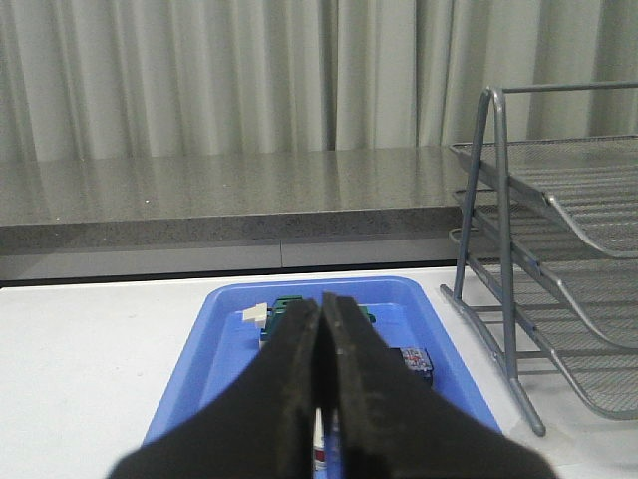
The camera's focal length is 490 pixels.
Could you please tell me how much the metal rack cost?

I'm sorry, but the photo can't show what the rack cost.

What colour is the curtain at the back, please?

The curtain at the back is a pale grey.

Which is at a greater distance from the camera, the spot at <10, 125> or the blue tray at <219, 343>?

spot at <10, 125>

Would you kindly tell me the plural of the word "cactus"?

Cacti or cactuses.

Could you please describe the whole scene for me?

A blue tray holding a few small items sits on a white surface, with a grey metal rack to its right. Behind them are a speckled ledge and a pleated curtain. A dark, blurry gripper reaches in from the bottom of the view.

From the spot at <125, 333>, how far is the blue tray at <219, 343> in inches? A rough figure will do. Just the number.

5

